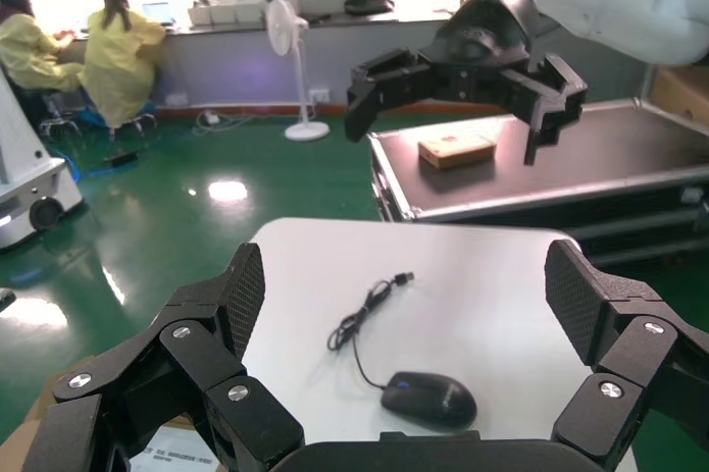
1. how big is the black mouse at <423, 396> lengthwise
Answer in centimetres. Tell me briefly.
Roughly 11.0 cm.
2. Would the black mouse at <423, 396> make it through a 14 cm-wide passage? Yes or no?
yes
